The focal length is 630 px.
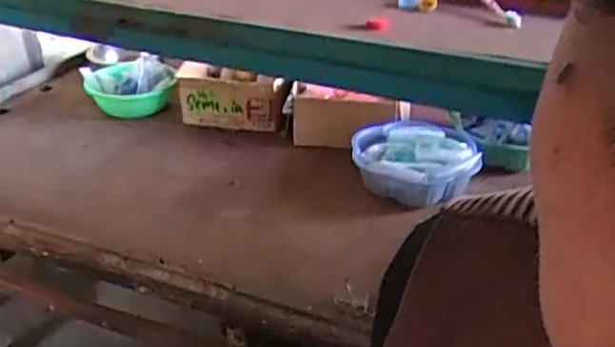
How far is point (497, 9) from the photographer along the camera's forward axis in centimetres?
106.2

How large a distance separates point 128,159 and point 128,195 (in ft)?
0.322

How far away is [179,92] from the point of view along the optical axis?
1.605 meters

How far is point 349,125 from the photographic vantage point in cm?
160.6

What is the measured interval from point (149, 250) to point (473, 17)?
2.280 feet

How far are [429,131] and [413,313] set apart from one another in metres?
1.150

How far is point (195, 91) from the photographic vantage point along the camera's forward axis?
1.599 m

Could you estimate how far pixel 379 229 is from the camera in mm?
1269

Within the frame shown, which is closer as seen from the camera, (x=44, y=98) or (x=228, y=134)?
(x=228, y=134)

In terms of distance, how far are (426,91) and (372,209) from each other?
51.4 centimetres

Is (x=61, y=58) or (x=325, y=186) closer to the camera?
(x=325, y=186)

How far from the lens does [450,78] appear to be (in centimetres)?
81.0

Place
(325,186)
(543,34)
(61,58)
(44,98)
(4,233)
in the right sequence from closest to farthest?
(543,34)
(4,233)
(325,186)
(44,98)
(61,58)

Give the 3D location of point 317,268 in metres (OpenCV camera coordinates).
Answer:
(0.019, 0.184, 1.233)

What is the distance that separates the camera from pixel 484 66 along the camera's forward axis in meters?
0.809

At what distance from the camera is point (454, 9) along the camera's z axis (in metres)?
1.093

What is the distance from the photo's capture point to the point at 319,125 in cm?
154.0

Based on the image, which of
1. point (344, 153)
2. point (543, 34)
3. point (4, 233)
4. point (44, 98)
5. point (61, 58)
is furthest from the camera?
point (61, 58)

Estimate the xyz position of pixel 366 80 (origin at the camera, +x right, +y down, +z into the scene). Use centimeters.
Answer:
(7.6, -12.0, 82.1)

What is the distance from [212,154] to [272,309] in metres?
0.576

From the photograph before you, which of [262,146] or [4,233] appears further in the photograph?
[262,146]

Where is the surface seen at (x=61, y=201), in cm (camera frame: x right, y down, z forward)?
(-52.2, 6.0, 134.5)

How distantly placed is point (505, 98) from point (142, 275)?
2.099 ft
